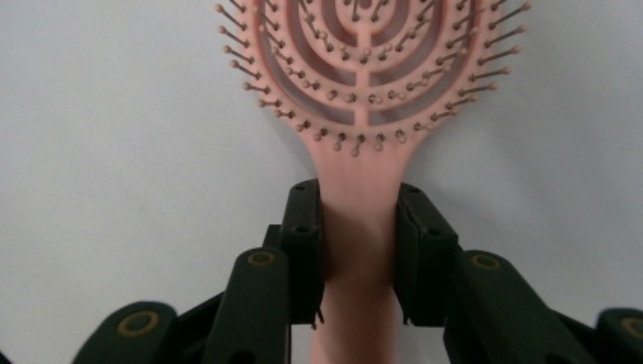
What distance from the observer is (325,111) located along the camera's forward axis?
73 millimetres

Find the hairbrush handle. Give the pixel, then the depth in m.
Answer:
[358, 251], 0.079 m

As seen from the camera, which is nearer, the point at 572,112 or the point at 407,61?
the point at 407,61

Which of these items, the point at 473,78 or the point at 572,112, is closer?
the point at 473,78

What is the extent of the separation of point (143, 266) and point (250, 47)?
9.3 centimetres

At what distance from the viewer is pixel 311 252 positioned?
0.067 metres

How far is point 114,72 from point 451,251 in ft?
0.374

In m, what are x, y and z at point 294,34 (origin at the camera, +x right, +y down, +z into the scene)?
(-0.006, -0.033, 0.073)

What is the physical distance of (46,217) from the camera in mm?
122

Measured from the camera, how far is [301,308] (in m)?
0.070

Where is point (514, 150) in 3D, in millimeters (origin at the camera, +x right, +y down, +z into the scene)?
(60, -10, 102)

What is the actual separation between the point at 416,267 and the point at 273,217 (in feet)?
0.189

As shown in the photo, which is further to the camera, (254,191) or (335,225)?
(254,191)

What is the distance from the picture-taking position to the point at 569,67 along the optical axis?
9.5 centimetres

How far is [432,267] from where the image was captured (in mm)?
68

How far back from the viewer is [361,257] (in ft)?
0.261

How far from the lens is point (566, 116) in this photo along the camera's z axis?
0.098 m
